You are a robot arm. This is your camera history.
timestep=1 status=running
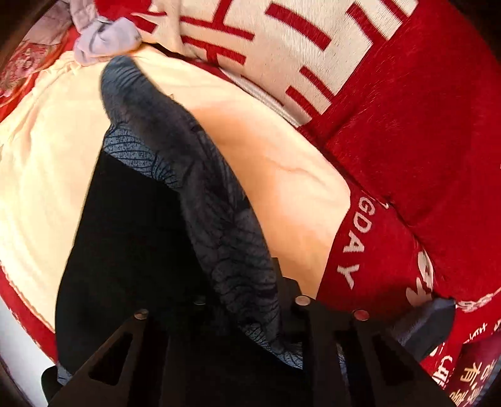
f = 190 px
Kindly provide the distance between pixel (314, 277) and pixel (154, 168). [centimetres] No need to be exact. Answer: About 18 cm.
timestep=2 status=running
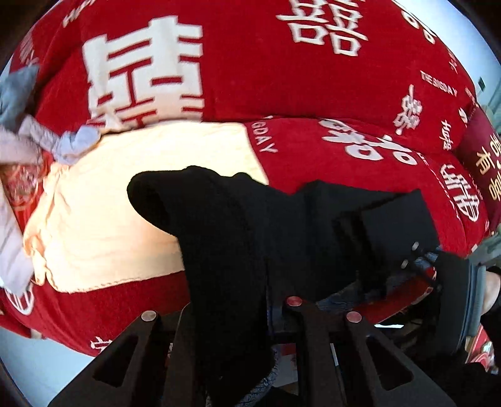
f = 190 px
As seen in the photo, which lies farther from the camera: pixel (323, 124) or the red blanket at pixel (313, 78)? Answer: Pixel (323, 124).
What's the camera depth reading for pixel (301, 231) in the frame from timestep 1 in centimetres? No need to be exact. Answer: About 19 cm.
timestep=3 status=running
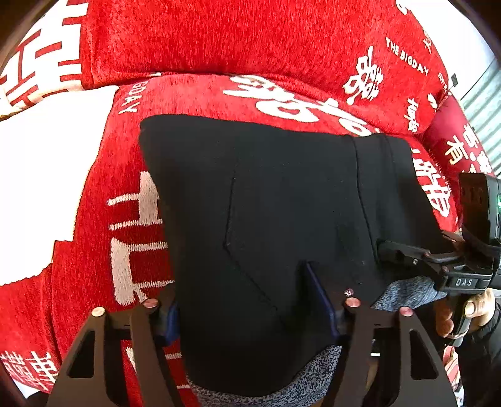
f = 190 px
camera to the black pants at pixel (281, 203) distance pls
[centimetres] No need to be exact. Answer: About 13 cm.
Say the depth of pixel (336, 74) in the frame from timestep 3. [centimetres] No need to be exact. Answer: About 36 cm.
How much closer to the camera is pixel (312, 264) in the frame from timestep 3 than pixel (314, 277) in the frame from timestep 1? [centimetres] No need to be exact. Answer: 7 cm.
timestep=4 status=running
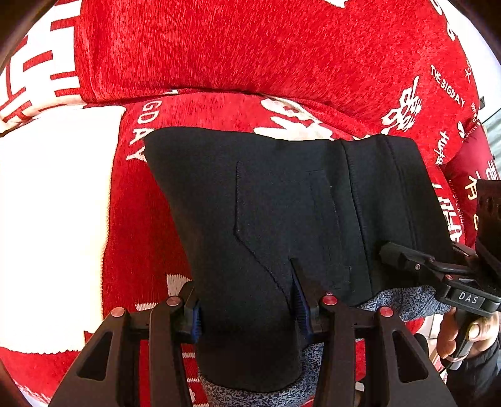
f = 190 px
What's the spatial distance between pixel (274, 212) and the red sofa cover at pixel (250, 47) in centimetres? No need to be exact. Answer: About 24 cm.
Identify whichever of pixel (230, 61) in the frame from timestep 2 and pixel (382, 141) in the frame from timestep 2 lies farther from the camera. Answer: Pixel (382, 141) in the frame from timestep 2.
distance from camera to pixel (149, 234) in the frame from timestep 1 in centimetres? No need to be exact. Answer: About 14 cm.
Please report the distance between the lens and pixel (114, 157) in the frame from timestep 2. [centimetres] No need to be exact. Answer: About 33 cm.
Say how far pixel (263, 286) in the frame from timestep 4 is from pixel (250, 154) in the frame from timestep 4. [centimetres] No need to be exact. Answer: About 9 cm.
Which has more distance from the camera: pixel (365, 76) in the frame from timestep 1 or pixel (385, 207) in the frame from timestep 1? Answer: Pixel (385, 207) in the frame from timestep 1.
